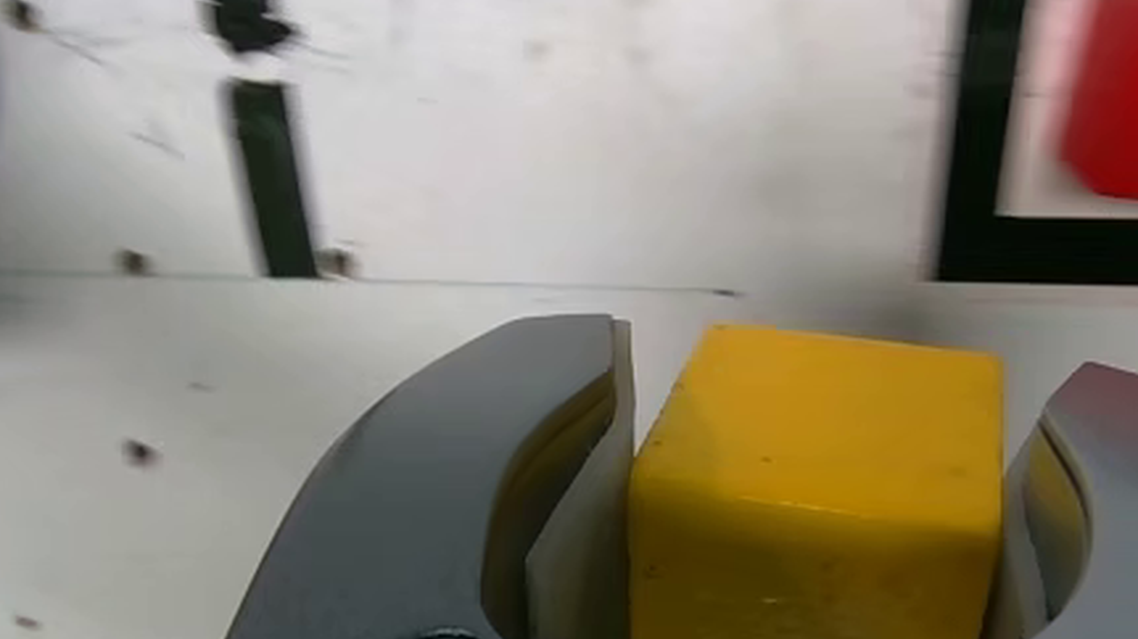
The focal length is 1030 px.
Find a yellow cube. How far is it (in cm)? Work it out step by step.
Pixel: (814, 476)
Endpoints: (632, 526), (999, 526)
Span in the image = 999 - 632 = 367 px
True span: about 3.7 cm
Depth = focal length * true span / span in the image = 1030 * 3.7 / 367 = 10.4 cm
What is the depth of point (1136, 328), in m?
0.27
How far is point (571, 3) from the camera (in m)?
0.25
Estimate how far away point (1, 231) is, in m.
0.31
